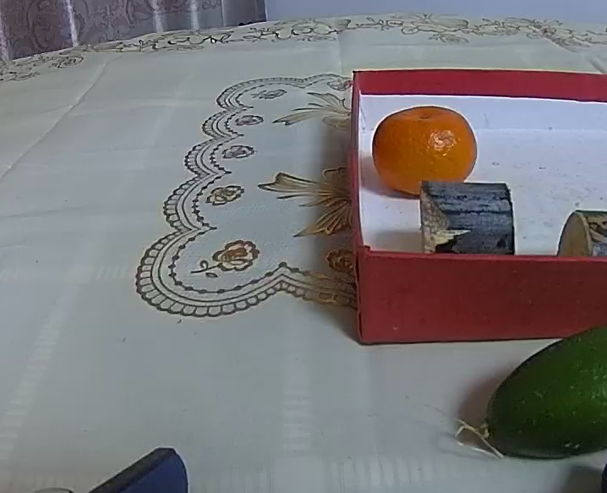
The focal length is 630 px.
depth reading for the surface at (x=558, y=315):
17.8 cm
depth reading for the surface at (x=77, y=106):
43.8 cm
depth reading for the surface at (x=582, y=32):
58.1 cm
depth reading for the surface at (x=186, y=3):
117.3 cm
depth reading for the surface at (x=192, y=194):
29.4 cm
